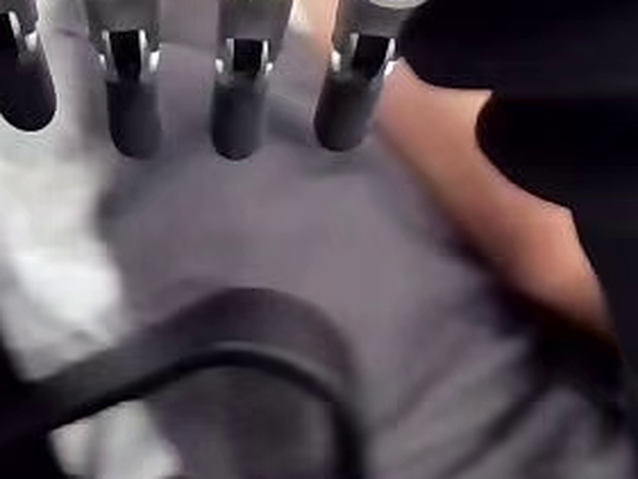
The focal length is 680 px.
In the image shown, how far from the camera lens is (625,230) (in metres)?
0.094

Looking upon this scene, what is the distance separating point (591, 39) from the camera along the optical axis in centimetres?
6.7

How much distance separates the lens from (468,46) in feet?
0.266

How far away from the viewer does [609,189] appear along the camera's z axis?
0.281 feet
